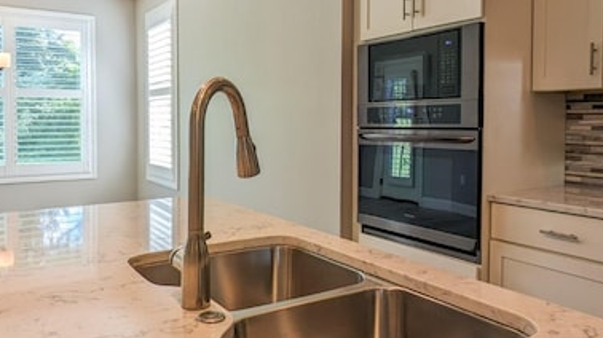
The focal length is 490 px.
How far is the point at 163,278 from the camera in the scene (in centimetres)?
128

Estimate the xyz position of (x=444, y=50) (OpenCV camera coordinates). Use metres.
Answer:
(0.62, -0.53, 2.20)

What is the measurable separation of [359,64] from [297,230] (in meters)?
1.33

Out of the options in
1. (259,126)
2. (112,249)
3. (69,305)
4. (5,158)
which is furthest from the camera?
(5,158)

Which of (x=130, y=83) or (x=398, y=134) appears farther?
(x=130, y=83)

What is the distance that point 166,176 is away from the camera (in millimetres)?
4912

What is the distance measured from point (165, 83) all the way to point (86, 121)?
4.00 feet

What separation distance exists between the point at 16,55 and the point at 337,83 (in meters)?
3.96

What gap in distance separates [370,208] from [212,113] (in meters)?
1.84

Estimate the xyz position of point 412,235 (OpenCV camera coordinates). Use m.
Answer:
(0.51, 0.30, 2.41)

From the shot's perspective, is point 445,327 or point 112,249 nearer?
point 445,327

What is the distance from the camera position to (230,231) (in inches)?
59.8

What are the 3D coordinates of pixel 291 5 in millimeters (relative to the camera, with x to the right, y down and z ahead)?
(-71, -1027, 3035)

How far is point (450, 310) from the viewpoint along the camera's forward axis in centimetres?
102

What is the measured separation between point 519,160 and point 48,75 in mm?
4787

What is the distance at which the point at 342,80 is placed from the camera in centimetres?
268

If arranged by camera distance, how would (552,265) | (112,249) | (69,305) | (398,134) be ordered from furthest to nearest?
(398,134)
(552,265)
(112,249)
(69,305)

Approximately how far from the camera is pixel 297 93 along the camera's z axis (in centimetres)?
303

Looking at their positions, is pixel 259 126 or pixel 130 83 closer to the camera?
pixel 259 126

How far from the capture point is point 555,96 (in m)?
2.47

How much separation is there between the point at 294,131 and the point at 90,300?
7.30 ft

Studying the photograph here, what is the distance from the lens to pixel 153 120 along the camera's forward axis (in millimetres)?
5185

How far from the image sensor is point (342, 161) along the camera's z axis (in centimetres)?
271
